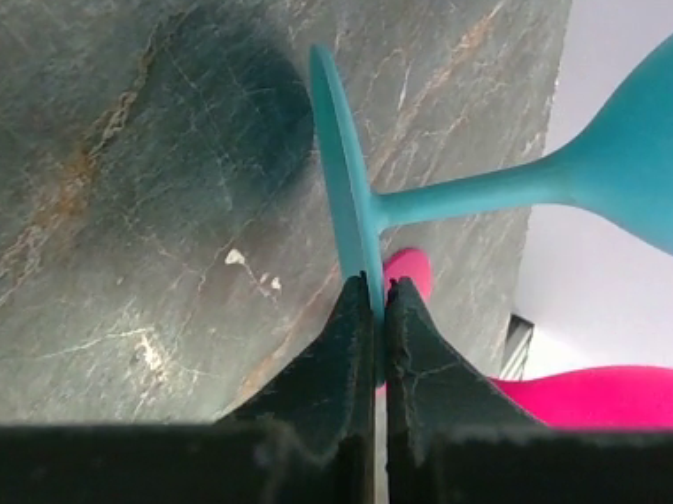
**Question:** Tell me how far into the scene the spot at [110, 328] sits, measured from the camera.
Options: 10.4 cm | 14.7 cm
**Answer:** 14.7 cm

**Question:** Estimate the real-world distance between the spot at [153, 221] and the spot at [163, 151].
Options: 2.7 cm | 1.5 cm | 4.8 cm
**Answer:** 1.5 cm

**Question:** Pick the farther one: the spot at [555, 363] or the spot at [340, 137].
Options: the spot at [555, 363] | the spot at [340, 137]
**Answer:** the spot at [555, 363]

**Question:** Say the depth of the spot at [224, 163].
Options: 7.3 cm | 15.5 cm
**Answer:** 15.5 cm

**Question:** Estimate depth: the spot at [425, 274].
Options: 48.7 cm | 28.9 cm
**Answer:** 28.9 cm

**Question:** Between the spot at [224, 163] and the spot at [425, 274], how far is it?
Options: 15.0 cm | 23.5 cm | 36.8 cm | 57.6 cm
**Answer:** 15.0 cm

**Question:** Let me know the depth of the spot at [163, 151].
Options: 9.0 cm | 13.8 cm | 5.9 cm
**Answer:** 13.8 cm

